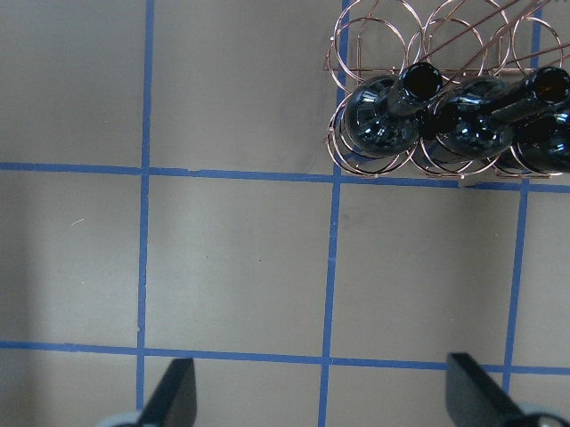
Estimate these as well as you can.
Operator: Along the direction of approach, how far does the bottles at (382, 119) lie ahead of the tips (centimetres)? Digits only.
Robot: 18.9
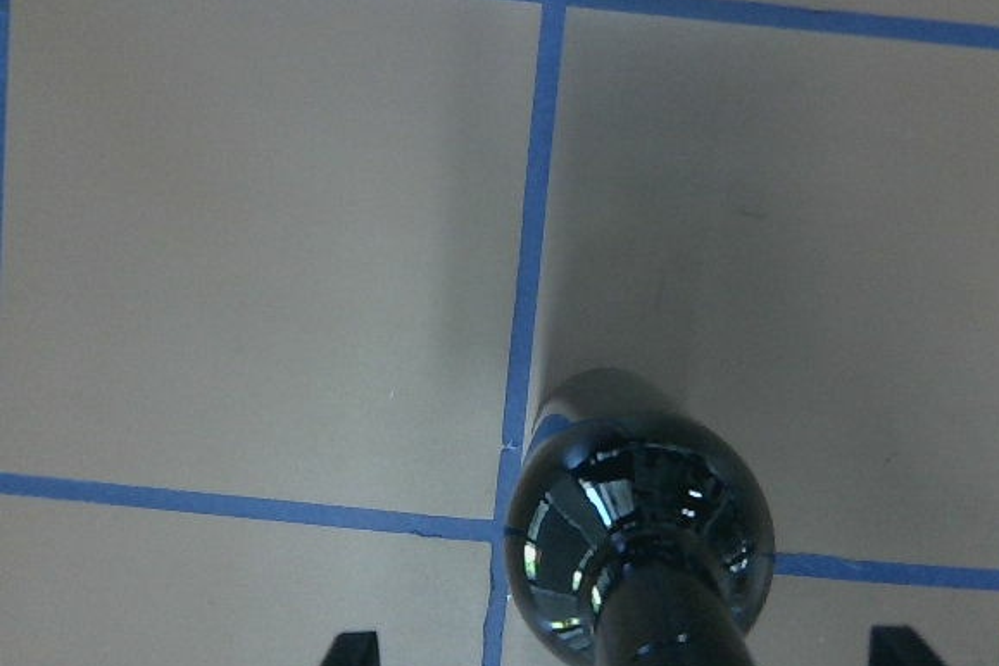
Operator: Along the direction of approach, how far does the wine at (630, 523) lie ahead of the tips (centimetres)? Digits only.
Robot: 3.2
